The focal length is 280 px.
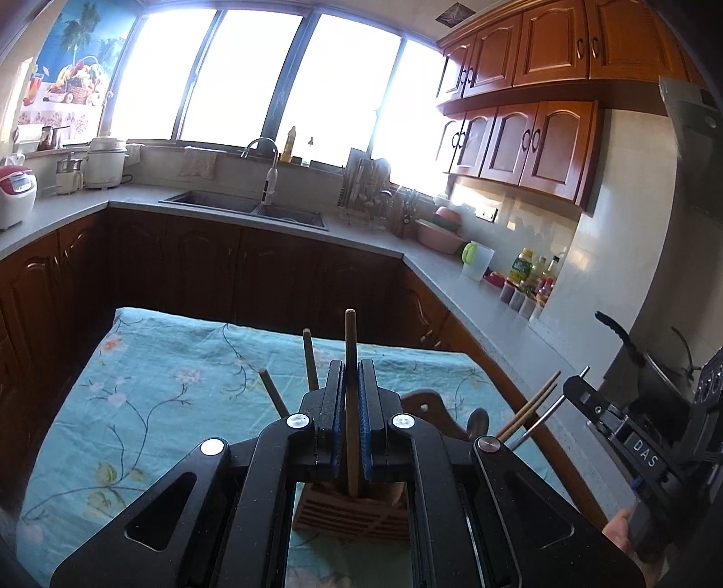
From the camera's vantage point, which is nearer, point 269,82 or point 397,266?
point 397,266

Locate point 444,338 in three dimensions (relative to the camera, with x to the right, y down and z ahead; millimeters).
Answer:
(306, 129, 839)

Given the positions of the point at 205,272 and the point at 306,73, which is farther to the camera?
the point at 306,73

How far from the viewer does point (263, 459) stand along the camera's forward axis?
0.203 feet

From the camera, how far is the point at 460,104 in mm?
1199

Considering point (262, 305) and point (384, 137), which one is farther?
point (384, 137)

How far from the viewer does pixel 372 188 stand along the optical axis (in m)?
1.429

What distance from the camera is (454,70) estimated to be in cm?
116.8

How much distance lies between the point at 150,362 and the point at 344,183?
4.304ft

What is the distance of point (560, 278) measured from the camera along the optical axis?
737mm

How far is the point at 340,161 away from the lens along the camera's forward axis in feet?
5.421

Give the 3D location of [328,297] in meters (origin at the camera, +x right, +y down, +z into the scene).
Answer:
(-0.089, 0.004, 1.264)

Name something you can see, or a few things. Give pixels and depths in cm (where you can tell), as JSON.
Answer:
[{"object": "wooden holder", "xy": [350, 516], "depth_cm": 18.0}, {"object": "teal floral cloth", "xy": [149, 380], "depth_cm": 31.6}, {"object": "wooden chopstick", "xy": [350, 344], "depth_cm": 13.4}, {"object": "metal handle", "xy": [540, 421]}]

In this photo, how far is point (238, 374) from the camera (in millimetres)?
397

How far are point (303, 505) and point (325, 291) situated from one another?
108.9 cm

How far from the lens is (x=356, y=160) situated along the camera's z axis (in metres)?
1.448

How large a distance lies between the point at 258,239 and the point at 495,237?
1224 millimetres

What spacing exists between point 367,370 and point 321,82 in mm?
1931
